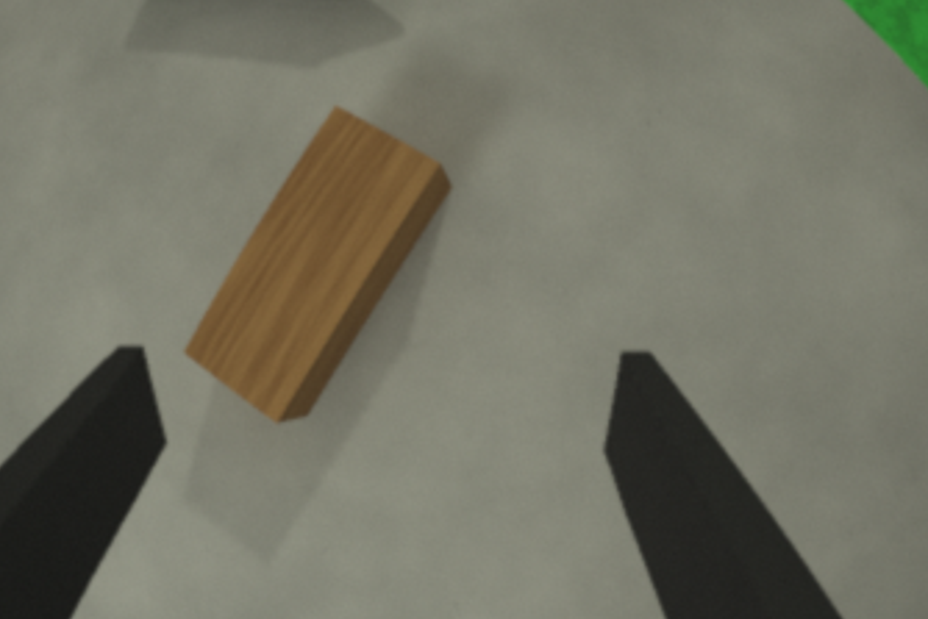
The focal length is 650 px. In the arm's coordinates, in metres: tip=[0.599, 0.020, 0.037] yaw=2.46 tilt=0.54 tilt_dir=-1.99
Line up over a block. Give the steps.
Block: at (318, 265)
Going straight down, the gripper lands at: (443, 384)
Gap right in the image ≈ -0.031 m
Gap up in the image ≈ 0.032 m
Image right, in the arm's axes = (cos(yaw), sin(yaw)) = (cos(2.46), sin(2.46)) = (-0.777, 0.630)
Image up, in the arm's axes = (-sin(yaw), cos(yaw)) = (-0.630, -0.777)
Move = gap right × image right + gap up × image up = -0.031 × (-0.777, 0.630) + 0.032 × (-0.630, -0.777) = (0.004, -0.044) m
New position = tip + move = (0.599, 0.020) + (0.004, -0.044) = (0.603, -0.024) m
Length of the move = √(0.004² + (-0.044)²) = 0.044 m
Already lined up (within 0.02 m)? 0.044 ≥ 0.02, so no
